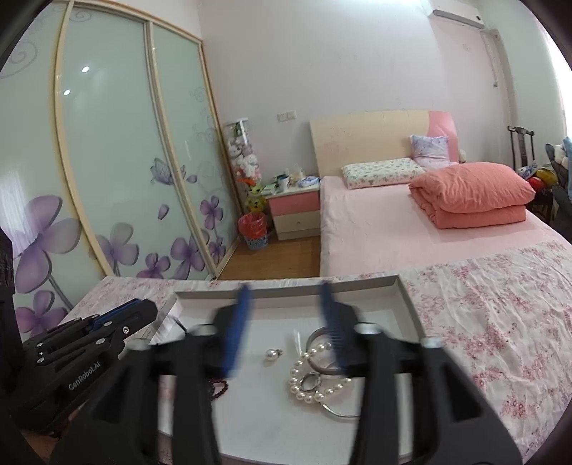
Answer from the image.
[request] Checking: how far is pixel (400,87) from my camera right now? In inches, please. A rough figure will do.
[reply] 61 inches.
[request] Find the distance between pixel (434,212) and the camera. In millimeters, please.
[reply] 960 millimeters, roughly.
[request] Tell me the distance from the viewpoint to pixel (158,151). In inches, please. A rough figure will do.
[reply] Roughly 48 inches from the viewpoint.
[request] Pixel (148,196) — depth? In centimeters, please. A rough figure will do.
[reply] 113 centimeters, roughly.
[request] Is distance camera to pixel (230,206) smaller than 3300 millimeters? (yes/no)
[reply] Yes
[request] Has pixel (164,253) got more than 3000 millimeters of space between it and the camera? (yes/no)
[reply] No
